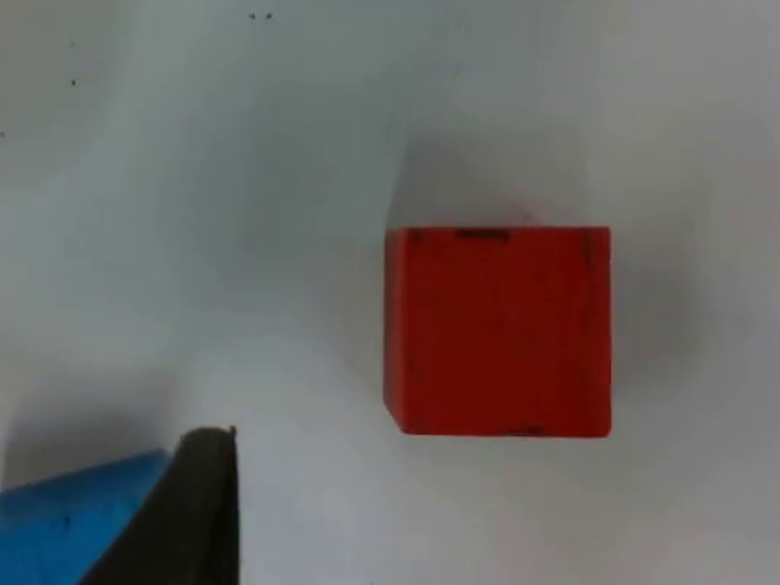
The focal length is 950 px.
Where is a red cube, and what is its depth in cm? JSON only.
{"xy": [500, 332], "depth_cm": 22.4}
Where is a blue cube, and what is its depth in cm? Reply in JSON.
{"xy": [52, 540], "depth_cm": 22.5}
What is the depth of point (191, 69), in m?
0.277
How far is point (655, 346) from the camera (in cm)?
27.1
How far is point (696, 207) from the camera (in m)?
0.272
